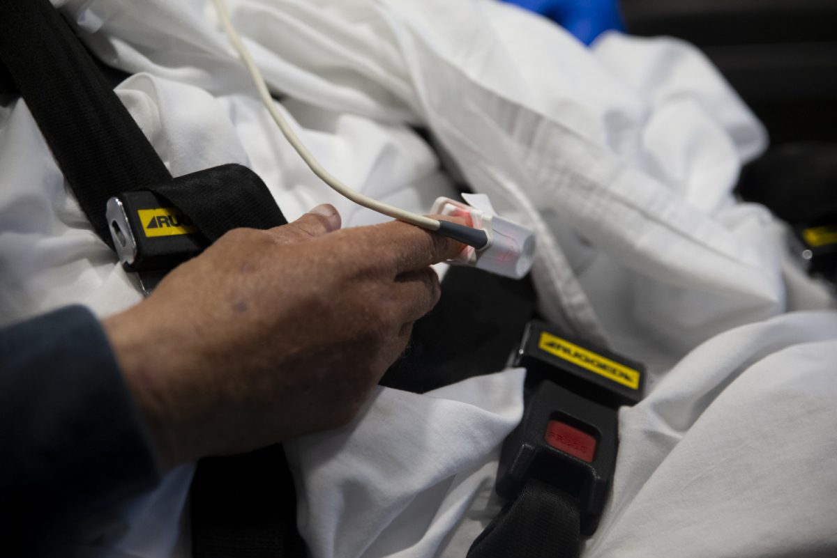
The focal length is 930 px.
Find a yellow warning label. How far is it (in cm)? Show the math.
Location: (589, 360)
Endpoints: (540, 339), (639, 382)
Size in pixels = √((639 - 540)² + (382 - 339)²) = 108 px
Real size ≈ 5.2 cm
Distance from the camera = focal length × real size / size in pixels = 930 × 5.2 / 108 = 44.8 cm
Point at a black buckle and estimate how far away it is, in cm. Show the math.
Location: (563, 450)
Endpoints: (535, 391), (597, 525)
Size in pixels = √((597 - 535)² + (525 - 391)²) = 148 px
Real size ≈ 6.4 cm
Distance from the camera = focal length × real size / size in pixels = 930 × 6.4 / 148 = 40.2 cm
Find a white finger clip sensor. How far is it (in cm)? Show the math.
Location: (499, 233)
Endpoints: (441, 197), (528, 269)
Size in pixels = √((528 - 441)² + (269 - 197)²) = 113 px
Real size ≈ 5.1 cm
Distance from the camera = focal length × real size / size in pixels = 930 × 5.1 / 113 = 42.0 cm
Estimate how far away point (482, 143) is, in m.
0.486
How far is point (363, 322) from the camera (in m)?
0.349
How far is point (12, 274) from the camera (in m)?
0.360
